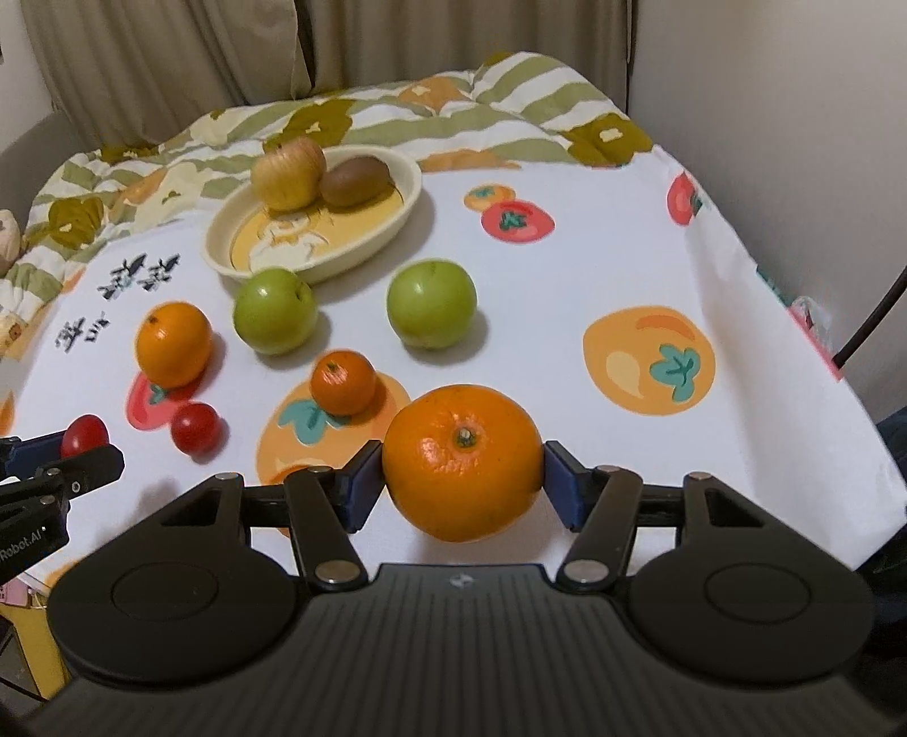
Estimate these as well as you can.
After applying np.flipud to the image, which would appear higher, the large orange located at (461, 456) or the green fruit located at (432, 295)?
the large orange
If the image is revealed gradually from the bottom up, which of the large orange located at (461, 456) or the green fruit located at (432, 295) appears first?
the large orange
